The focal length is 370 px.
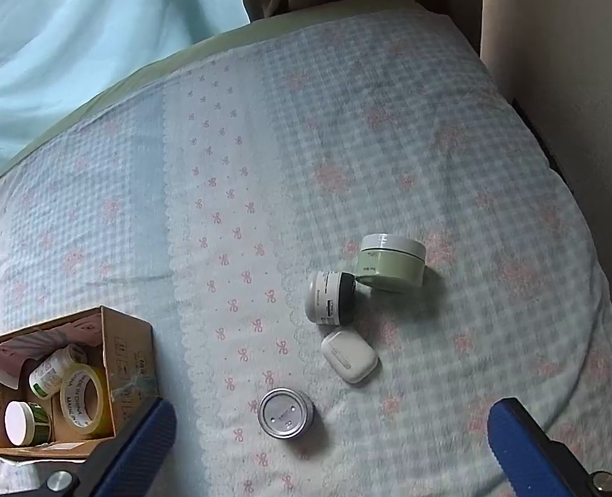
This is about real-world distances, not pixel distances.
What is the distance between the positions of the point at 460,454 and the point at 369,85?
501 millimetres

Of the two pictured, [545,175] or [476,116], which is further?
[476,116]

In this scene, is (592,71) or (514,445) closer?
(514,445)

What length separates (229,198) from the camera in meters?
0.491

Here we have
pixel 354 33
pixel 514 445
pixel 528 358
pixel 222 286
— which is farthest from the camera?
pixel 354 33

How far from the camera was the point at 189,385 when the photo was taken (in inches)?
16.33

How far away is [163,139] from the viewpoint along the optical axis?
57.3 centimetres

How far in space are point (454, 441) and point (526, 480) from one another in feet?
0.943

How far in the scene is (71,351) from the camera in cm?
42.9

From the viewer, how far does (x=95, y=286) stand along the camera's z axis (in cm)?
49.7

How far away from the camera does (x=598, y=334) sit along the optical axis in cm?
31.3

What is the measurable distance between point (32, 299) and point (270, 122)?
51.0 cm

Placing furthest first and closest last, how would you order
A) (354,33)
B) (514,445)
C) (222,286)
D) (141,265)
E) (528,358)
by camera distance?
(354,33)
(141,265)
(222,286)
(528,358)
(514,445)

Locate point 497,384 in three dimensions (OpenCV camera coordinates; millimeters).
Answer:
(197, 136, 327)

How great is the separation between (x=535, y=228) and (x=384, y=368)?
244 millimetres

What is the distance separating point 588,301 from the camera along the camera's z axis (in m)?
0.324

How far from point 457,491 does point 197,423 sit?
304mm

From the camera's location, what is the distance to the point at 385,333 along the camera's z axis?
0.381 metres

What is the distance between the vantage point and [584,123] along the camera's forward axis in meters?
0.462

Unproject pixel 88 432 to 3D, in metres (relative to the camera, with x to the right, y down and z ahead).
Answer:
(-0.287, 0.224, 0.375)

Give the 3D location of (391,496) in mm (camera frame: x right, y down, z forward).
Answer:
(84, 246, 305)

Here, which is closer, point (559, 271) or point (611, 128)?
point (559, 271)

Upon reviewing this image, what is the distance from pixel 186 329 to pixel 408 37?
571 millimetres
